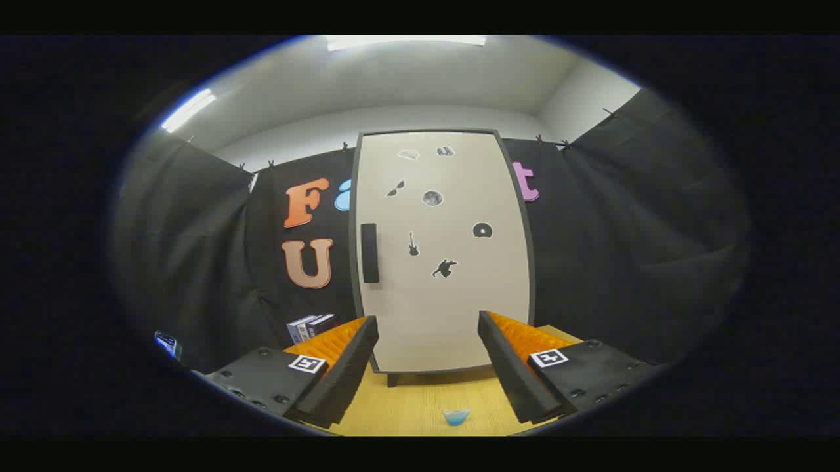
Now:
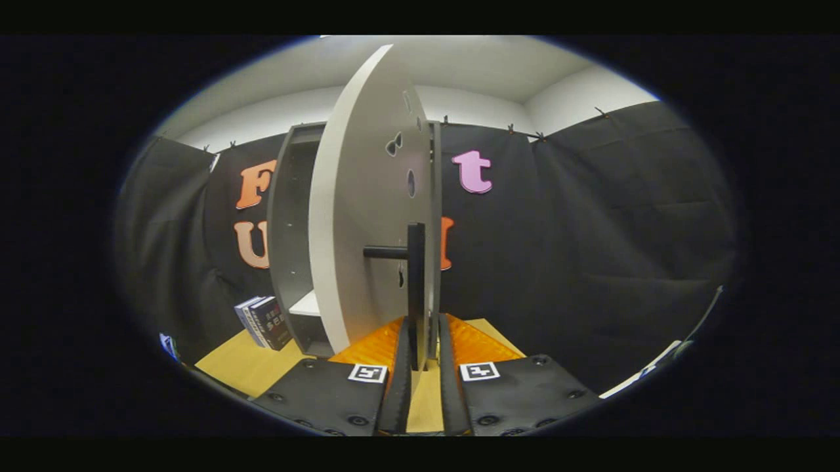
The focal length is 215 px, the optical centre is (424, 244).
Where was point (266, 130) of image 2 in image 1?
[303, 151]
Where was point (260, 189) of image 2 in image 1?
[309, 207]
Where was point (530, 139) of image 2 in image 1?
[558, 147]
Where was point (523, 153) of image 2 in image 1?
[556, 160]
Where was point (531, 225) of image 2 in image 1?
[578, 228]
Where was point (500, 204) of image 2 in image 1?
[551, 210]
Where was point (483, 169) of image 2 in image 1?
[528, 178]
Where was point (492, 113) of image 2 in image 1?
[518, 126]
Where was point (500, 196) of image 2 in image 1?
[548, 202]
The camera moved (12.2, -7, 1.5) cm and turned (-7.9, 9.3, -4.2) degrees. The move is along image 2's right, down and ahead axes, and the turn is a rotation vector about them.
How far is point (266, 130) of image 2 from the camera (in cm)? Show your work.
Match in image 1: (303, 151)
Lens distortion: too large to triangulate
Depth ~ 125.4 cm
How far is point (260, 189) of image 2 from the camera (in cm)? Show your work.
Match in image 1: (309, 207)
Lens distortion: too large to triangulate
Depth ~ 91.1 cm
